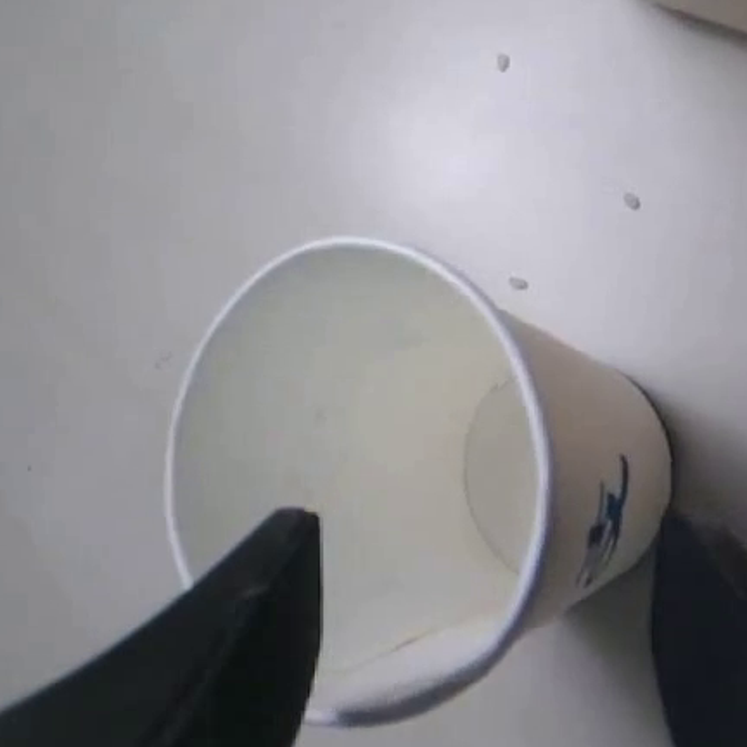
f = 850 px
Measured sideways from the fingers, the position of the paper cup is 0.001 metres left.
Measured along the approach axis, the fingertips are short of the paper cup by 0.091 metres.
